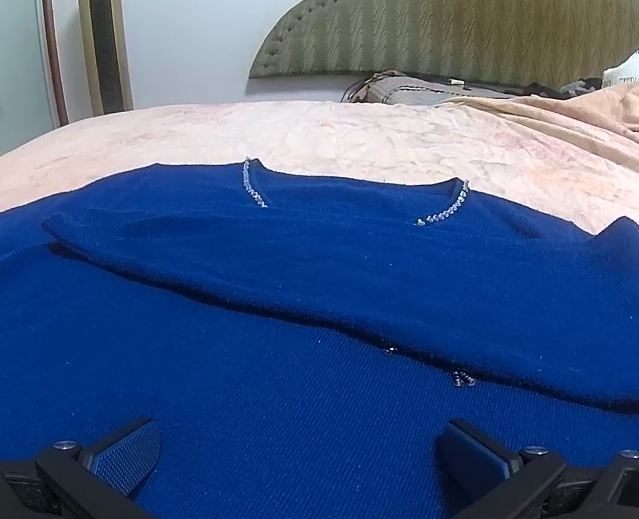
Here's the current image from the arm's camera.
Prompt: Of the point at (149, 351) and the point at (520, 78), which sits deeper in the scene?
Options: the point at (149, 351) | the point at (520, 78)
Response: the point at (520, 78)

Prompt: Can you tell me whether the point at (486, 430) or the point at (231, 344) is closer to the camera?
Options: the point at (231, 344) | the point at (486, 430)
Response: the point at (486, 430)

Prompt: depth from camera for the blue sweater at pixel (218, 349)
Options: 103.1 centimeters | 17.7 centimeters | 31.8 centimeters | 57.3 centimeters
Response: 17.7 centimeters

Prompt: ok so the point at (635, 290) and the point at (366, 111), which one is further away from the camera in this shot
Options: the point at (635, 290) | the point at (366, 111)
Response: the point at (366, 111)

Prompt: If I'm looking through this camera, how far away is the point at (292, 419)?
Options: 50.3 centimeters | 94.0 centimeters | 27.0 centimeters | 14.4 centimeters
Response: 14.4 centimeters

Prompt: What is the distance between the point at (520, 78) and the blue sweater at pixel (218, 349), measured point to point?
Options: 343.8 centimeters | 159.9 centimeters
Response: 159.9 centimeters

Prompt: The point at (635, 290) and the point at (149, 351): distance?
Options: 6.2 centimeters | 24.4 centimeters | 15.5 centimeters | 9.8 centimeters
Response: 24.4 centimeters

Prompt: how far is it the point at (292, 419) to the point at (231, 344)
Options: 2.2 centimeters | 1.0 centimeters | 4.9 centimeters | 0.5 centimeters
Response: 4.9 centimeters

